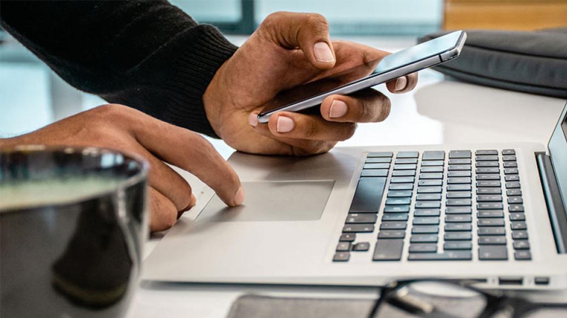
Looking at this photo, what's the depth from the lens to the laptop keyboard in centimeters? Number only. 57.4
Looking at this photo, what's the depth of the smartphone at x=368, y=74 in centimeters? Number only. 71.2
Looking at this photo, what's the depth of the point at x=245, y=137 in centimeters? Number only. 76.5
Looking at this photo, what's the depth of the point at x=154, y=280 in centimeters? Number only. 52.1
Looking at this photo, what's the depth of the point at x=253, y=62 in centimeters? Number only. 78.9
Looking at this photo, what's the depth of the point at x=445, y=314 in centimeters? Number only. 45.6
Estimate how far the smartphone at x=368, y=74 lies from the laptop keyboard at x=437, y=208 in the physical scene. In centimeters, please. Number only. 16.9
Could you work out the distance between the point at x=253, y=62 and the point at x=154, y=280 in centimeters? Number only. 30.7
